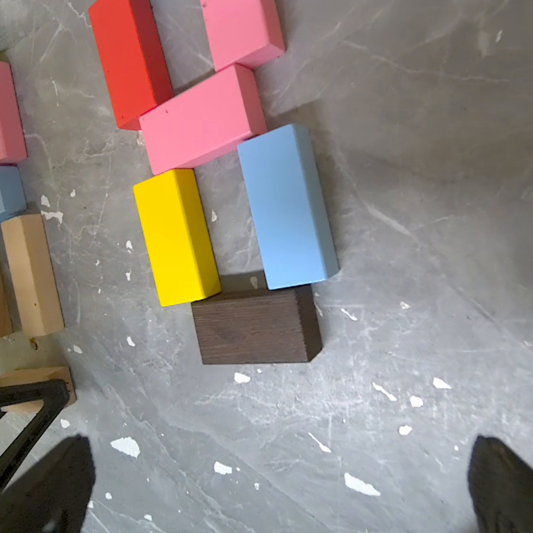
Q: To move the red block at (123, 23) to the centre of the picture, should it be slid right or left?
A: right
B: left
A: A
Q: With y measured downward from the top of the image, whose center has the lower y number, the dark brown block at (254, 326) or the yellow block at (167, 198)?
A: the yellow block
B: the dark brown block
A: A
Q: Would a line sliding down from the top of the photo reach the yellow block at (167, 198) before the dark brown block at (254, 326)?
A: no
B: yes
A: B
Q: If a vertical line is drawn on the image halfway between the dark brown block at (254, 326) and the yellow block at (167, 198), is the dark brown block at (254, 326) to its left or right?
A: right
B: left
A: A
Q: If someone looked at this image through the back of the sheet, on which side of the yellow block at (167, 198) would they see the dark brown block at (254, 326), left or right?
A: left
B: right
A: A
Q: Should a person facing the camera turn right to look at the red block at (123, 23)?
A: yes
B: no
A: A
